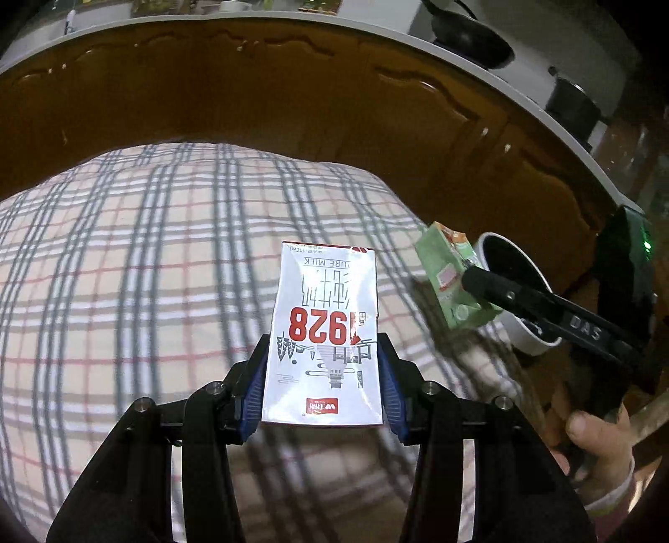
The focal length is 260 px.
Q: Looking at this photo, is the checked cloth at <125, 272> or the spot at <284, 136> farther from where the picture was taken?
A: The spot at <284, 136> is farther.
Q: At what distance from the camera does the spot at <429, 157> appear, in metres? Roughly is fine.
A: It's 0.61 metres away.
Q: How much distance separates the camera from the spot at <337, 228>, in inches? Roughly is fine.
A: 10 inches from the camera.
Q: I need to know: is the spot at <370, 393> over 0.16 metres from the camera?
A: no
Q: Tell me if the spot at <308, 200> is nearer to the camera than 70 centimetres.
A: yes
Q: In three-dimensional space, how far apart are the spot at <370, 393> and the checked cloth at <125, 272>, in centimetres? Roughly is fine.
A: Looks like 19 centimetres.
